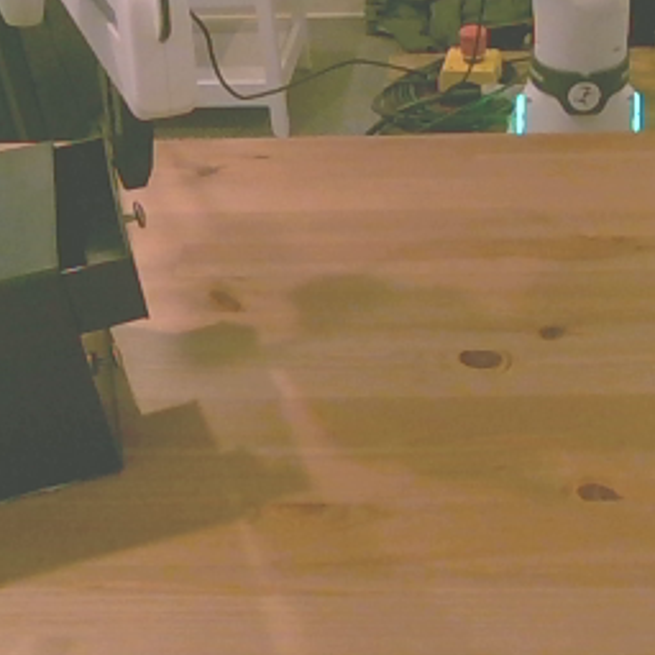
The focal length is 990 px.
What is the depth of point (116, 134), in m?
0.63
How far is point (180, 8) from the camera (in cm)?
52.8
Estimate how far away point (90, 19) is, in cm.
59.3
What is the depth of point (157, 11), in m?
0.51
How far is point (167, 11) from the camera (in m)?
0.52
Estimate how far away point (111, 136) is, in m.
0.65
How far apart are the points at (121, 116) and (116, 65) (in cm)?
7.6
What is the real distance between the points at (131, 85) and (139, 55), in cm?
1.9
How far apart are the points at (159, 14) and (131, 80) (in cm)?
4.2
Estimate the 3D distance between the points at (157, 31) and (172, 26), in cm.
0.9
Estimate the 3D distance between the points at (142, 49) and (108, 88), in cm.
11.1
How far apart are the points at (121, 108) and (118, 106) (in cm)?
0.3
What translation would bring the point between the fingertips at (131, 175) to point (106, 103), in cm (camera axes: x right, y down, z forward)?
-0.7, -4.5, -3.2
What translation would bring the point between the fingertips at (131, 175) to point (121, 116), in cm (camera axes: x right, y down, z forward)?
0.8, -3.6, -4.7
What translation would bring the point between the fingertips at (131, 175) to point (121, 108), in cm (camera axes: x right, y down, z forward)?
0.9, -4.0, -5.1
